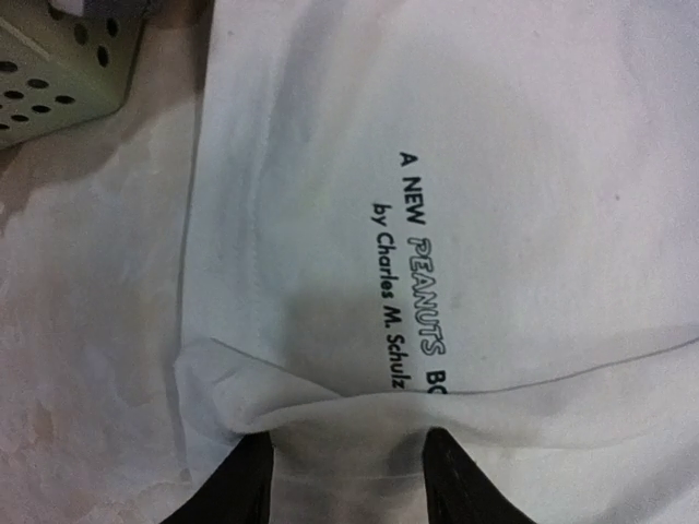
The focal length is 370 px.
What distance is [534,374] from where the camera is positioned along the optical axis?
10.3 cm

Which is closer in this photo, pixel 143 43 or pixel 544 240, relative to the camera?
pixel 544 240

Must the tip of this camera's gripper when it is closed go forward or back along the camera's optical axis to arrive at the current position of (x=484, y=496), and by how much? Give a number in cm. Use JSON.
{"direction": "back", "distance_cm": 3.3}

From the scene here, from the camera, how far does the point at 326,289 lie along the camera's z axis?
0.110 m

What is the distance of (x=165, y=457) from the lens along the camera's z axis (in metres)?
0.112

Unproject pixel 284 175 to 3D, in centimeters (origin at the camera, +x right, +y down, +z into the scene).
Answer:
(-1.9, -2.5, 11.3)

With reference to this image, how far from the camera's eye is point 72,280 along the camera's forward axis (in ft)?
0.396

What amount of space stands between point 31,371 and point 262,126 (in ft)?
0.484

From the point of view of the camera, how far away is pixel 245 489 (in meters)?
0.067

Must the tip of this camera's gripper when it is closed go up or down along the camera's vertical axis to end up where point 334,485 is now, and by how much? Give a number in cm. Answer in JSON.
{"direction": "down", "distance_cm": 2.1}

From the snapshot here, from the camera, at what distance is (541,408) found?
0.332 feet

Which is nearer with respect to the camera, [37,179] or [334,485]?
[334,485]

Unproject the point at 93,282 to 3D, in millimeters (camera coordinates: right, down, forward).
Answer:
(-97, 10, 120)

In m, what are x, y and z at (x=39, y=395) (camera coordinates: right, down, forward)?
(-0.136, 0.062, 0.118)

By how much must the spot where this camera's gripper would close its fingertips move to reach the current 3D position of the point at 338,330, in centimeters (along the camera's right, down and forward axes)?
(-0.3, -3.1, 1.5)

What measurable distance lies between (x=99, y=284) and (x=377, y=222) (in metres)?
0.105

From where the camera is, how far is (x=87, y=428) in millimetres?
115

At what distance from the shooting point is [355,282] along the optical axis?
4.33 inches

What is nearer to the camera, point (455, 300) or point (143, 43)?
point (455, 300)

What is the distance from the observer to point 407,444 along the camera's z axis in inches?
4.01

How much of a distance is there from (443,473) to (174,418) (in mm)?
92

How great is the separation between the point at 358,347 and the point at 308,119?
7.3 cm

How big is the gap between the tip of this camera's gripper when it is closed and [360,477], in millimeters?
21

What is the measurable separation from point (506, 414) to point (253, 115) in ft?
0.416

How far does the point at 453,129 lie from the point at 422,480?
11.5 centimetres
